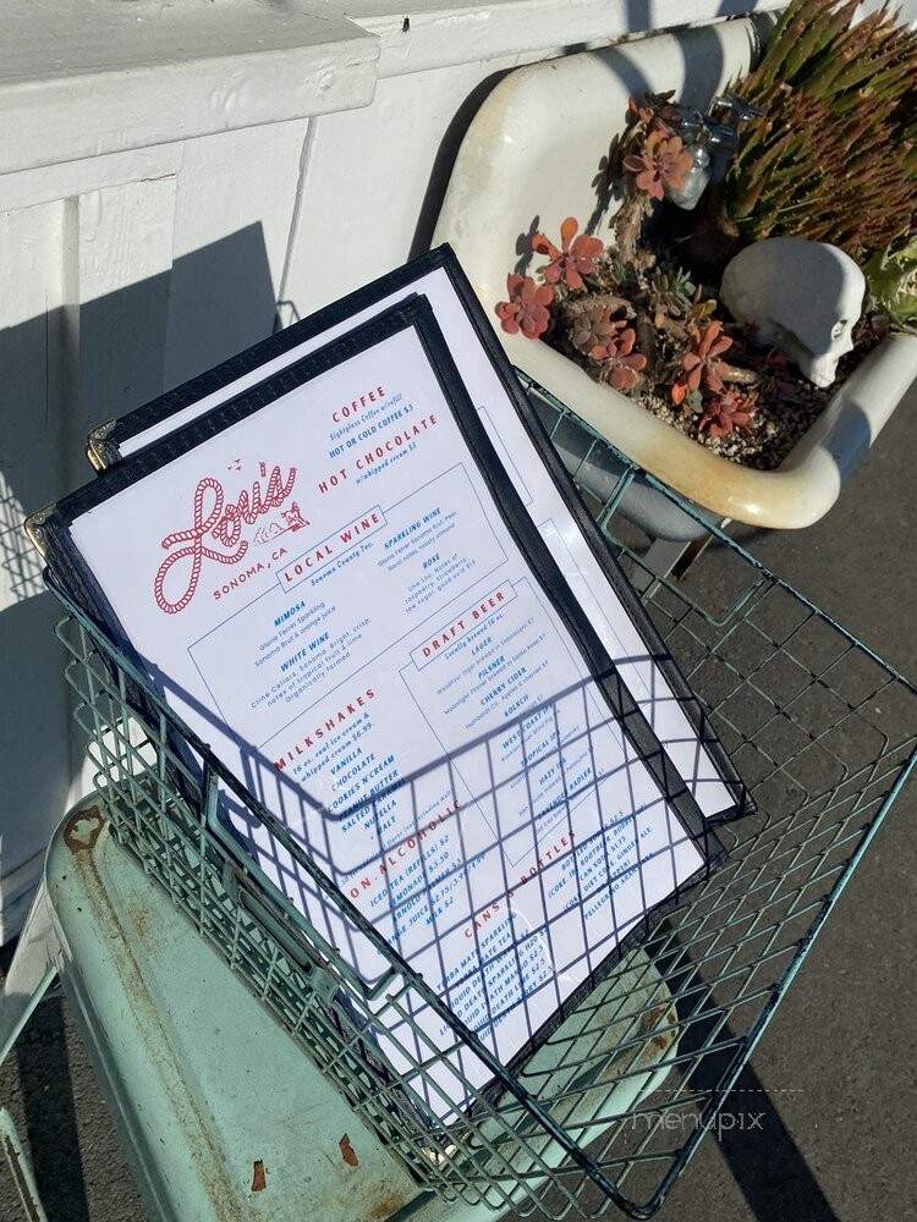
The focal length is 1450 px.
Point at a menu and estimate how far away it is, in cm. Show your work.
Pixel: (397, 683)
Edge pixels: (239, 396), (569, 1001)
Span in pixels = sqrt((569 - 239)**2 + (1001 - 396)**2) = 689 px
Real span ~ 37.6 cm
Distance from the camera = focal length * real span / span in pixels = 1450 * 37.6 / 689 = 79.1 cm
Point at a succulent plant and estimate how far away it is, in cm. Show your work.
Pixel: (702, 362)
Edge pixels: (682, 402), (718, 319)
Span in pixels = sqrt((718 - 682)**2 + (402 - 319)**2) = 90 px
Real span ~ 7.9 cm
Distance from the camera = focal length * real span / span in pixels = 1450 * 7.9 / 90 = 127.3 cm
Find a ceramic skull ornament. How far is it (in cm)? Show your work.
Pixel: (797, 300)
Edge pixels: (743, 249), (849, 350)
Span in pixels = sqrt((849 - 743)**2 + (350 - 249)**2) = 146 px
Real span ~ 13.0 cm
Distance from the camera = focal length * real span / span in pixels = 1450 * 13.0 / 146 = 129.1 cm
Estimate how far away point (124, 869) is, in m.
0.891
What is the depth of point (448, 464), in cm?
81.2
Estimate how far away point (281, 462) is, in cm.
76.1
